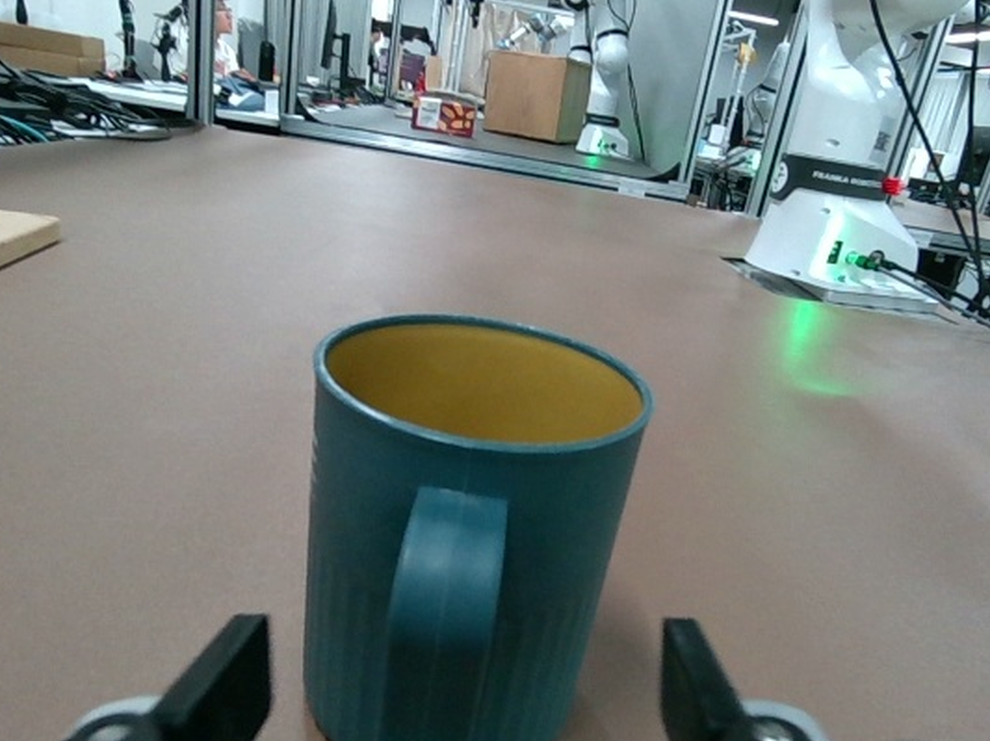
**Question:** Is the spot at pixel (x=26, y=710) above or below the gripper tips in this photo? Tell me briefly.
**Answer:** In the photo, the spot at pixel (x=26, y=710) is below the gripper tips.

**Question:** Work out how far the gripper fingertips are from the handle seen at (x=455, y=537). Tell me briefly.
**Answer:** That's about 52 millimeters.

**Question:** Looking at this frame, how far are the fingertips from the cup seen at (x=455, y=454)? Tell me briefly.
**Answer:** Close to 54 millimeters.

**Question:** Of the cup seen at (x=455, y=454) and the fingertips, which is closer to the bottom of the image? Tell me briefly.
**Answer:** The fingertips are nearer the bottom of the image than the cup seen at (x=455, y=454).

